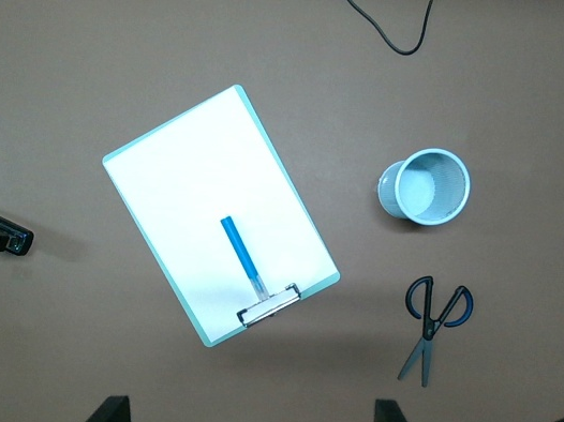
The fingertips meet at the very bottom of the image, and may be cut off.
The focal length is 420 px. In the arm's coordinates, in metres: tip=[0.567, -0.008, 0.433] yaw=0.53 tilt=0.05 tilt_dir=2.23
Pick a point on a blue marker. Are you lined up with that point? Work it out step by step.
Blue marker: at (227, 222)
Going straight down, the gripper lands at: (275, 279)
Error right in the image ≈ -0.064 m
Error up in the image ≈ 0.083 m
Image right, in the arm's axes = (cos(yaw), sin(yaw)) = (cos(0.53), sin(0.53)) = (0.863, 0.506)
Image up, in the arm's axes = (-sin(yaw), cos(yaw)) = (-0.506, 0.863)
Move = error right × image right + error up × image up = -0.064 × (0.863, 0.506) + 0.083 × (-0.506, 0.863) = (-0.097, 0.039) m
Target = tip + move = (0.567, -0.008) + (-0.097, 0.039) = (0.470, 0.031) m
Distance to move = √((-0.097)² + 0.039²) = 0.105 m
Lined up (within 0.02 m)? 0.105 ≥ 0.02, so no
